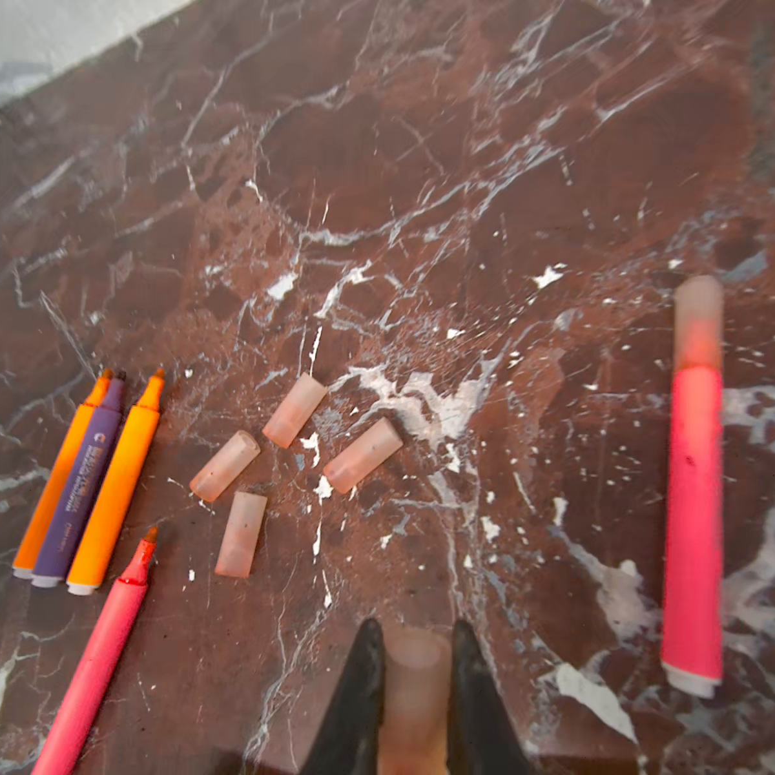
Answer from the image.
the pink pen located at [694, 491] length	5.3in.
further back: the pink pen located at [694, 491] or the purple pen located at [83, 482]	The purple pen.
